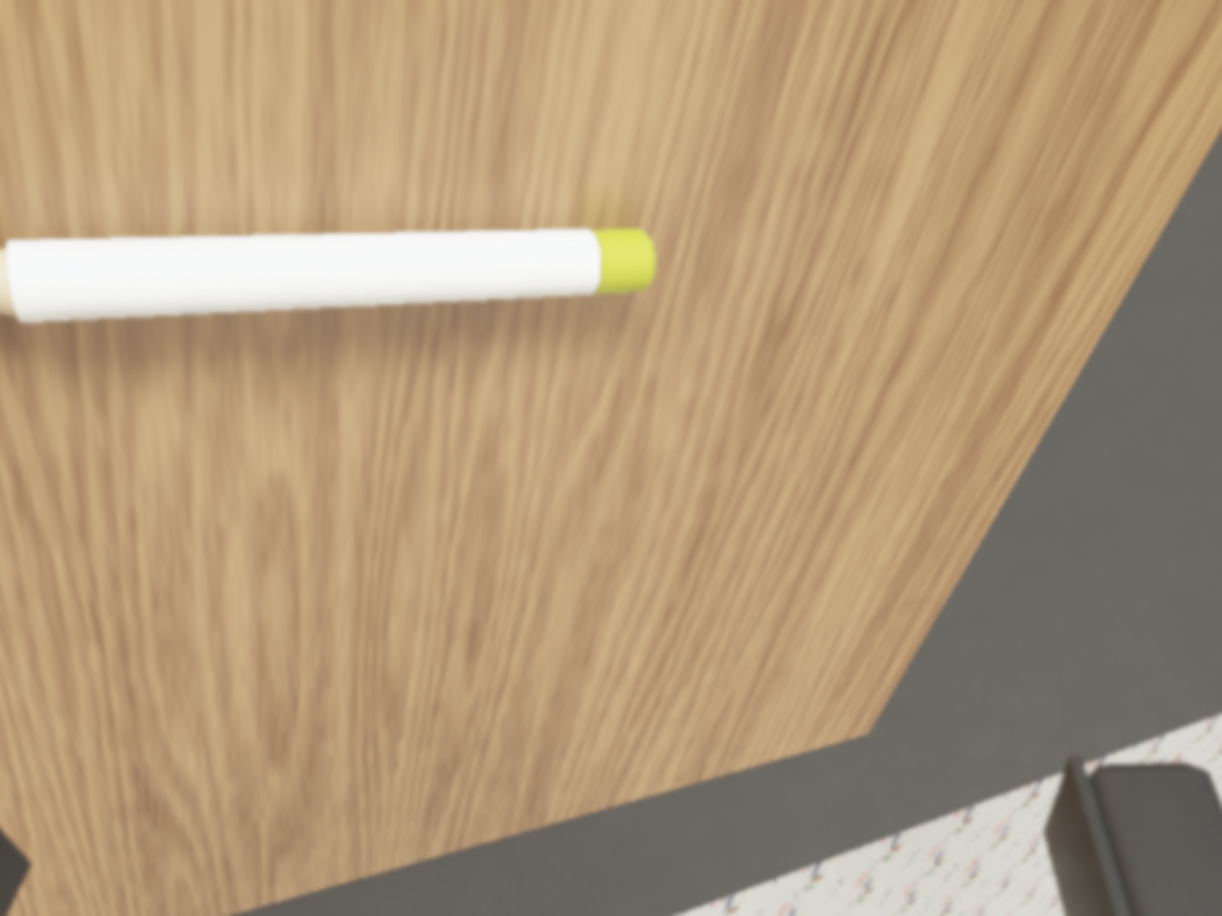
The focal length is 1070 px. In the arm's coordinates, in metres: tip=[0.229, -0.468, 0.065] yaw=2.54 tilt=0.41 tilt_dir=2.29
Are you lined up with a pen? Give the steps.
Pen: at (282, 272)
Going straight down, the gripper lands at: (360, 282)
Error right in the image ~ -0.009 m
Error up in the image ~ 0.012 m
Image right, in the arm's axes = (cos(yaw), sin(yaw)) = (cos(2.54), sin(2.54)) = (-0.824, 0.566)
Image up, in the arm's axes = (-sin(yaw), cos(yaw)) = (-0.566, -0.824)
Move = error right * image right + error up * image up = -0.009 * (-0.824, 0.566) + 0.012 * (-0.566, -0.824) = (0.001, -0.015) m
New position = tip + move = (0.229, -0.468) + (0.001, -0.015) = (0.230, -0.483) m
Distance to move = sqrt(0.001**2 + (-0.015)**2) = 0.015 m
Lined up (within 0.02 m)? 0.015 < 0.02, so yes
